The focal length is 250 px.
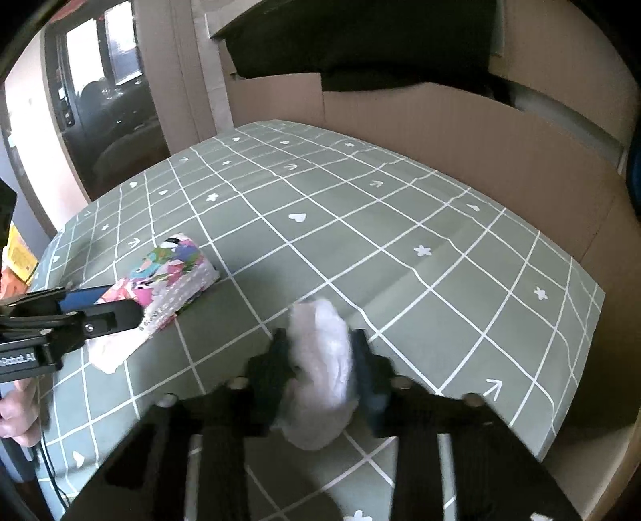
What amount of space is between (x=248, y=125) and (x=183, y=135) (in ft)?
1.33

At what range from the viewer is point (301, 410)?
8.9cm

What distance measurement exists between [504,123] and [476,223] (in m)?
0.12

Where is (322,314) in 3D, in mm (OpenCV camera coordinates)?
(2, 21, 118)

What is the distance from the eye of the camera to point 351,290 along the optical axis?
0.496 feet

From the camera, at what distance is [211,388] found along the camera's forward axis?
0.368 ft

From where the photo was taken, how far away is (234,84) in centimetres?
54.9

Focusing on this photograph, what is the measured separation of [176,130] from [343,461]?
917 millimetres

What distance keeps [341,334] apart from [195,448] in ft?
0.32

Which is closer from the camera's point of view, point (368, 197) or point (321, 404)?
point (321, 404)

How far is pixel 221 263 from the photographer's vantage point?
6.82 inches

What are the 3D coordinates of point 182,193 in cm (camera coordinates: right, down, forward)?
(-16.4, -9.3, 25.5)

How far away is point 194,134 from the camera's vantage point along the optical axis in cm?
65.7

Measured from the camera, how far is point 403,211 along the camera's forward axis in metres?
0.20

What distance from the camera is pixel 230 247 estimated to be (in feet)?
0.60

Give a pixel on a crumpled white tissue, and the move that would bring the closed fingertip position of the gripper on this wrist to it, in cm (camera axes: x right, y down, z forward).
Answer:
(320, 360), offset (0.0, 0.2, -3.0)

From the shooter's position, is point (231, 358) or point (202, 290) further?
point (202, 290)

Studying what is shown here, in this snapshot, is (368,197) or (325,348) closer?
(325,348)
